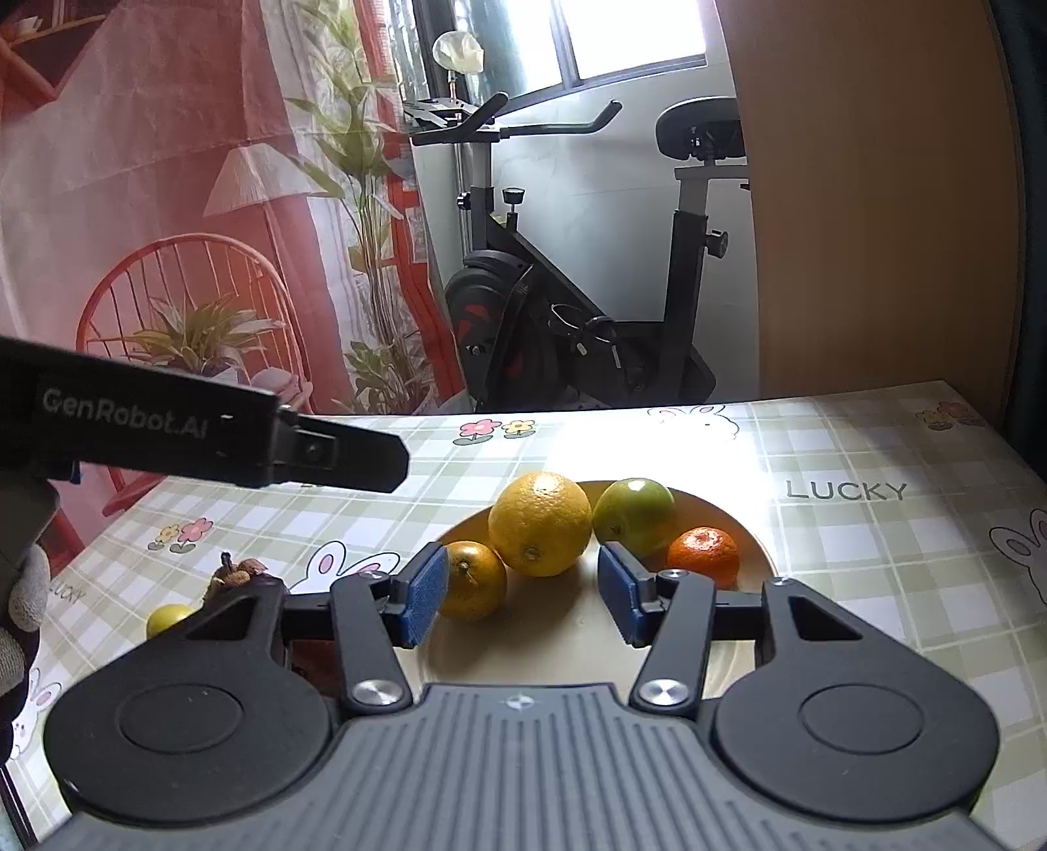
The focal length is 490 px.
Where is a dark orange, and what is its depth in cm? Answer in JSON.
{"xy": [707, 550], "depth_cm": 21.9}
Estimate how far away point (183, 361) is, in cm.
64.4
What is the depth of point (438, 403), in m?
1.253
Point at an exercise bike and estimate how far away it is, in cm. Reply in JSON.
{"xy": [536, 344], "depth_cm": 122.9}
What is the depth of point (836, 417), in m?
0.356
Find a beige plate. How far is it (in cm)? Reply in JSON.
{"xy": [554, 633], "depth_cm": 22.9}
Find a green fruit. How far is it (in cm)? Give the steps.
Position in the image: (634, 512)
Edges: (597, 500), (676, 531)
Span in the image = √((676 - 597)² + (531 - 500)²) = 85 px
Physical span ≈ 4.6 cm
Distance = focal length × physical span / span in the image = 490 × 4.6 / 85 = 26.5 cm
